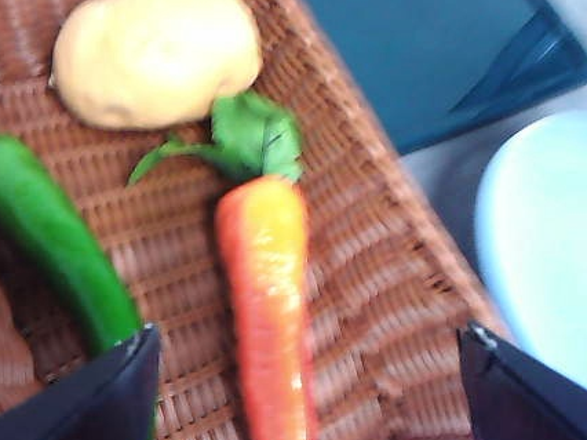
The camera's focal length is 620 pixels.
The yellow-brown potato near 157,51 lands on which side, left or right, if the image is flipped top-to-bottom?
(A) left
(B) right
(A) left

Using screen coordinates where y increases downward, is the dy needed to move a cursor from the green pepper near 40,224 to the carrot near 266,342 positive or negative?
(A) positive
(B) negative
(A) positive

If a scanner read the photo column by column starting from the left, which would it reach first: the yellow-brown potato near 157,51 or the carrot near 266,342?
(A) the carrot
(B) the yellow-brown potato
(B) the yellow-brown potato

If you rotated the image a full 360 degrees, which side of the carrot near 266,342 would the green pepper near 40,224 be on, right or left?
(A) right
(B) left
(B) left

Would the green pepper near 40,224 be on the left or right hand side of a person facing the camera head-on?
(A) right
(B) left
(A) right

